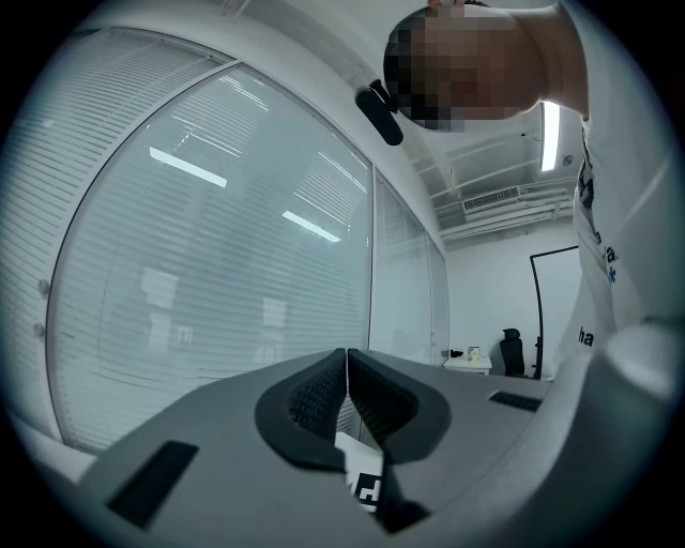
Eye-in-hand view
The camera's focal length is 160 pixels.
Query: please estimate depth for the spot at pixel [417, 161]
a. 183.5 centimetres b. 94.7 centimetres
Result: a
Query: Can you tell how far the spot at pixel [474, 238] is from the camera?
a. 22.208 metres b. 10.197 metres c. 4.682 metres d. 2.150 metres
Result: d
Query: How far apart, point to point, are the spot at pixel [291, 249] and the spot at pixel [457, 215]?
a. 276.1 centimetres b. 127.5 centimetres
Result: a
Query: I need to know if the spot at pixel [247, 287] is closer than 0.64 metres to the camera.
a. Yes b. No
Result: a
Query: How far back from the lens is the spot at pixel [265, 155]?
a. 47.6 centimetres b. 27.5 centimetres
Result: a
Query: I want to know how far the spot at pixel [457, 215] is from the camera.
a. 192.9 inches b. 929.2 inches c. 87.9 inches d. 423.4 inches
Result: c
